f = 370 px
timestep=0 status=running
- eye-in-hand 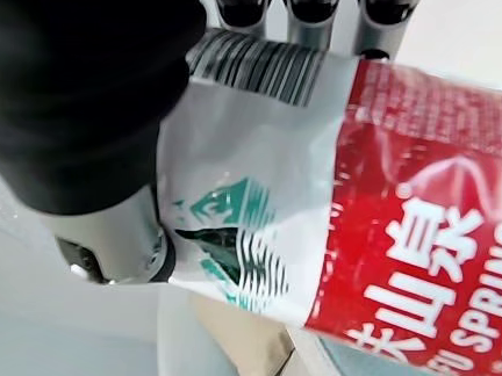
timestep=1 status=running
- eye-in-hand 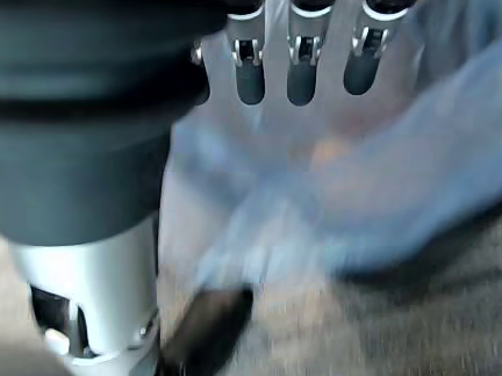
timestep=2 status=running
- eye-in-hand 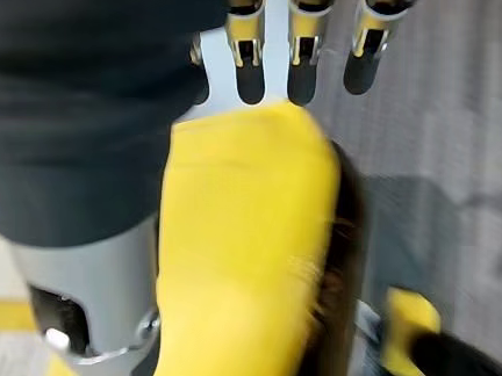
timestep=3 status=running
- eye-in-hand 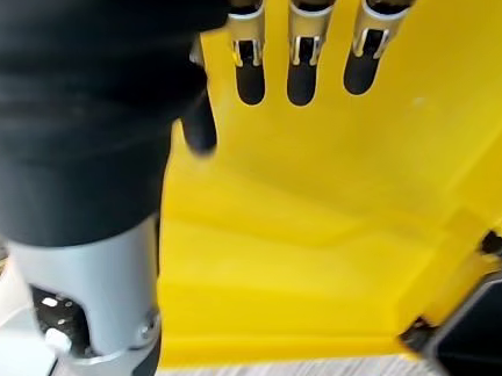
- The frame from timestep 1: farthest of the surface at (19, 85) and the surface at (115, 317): The surface at (115, 317)
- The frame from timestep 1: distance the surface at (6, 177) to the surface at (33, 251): 4 cm
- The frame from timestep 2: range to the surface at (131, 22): 5 cm
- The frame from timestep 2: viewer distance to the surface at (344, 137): 74 cm
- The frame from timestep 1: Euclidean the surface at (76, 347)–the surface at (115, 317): 3 cm
